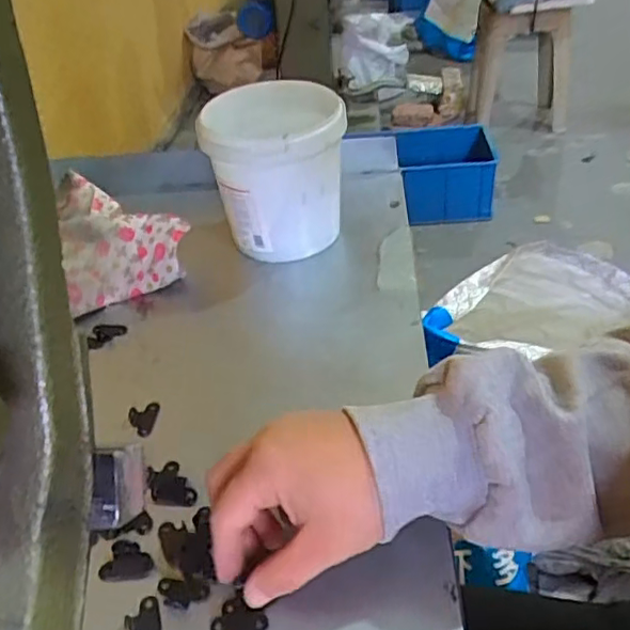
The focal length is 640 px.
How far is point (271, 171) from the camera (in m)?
0.533
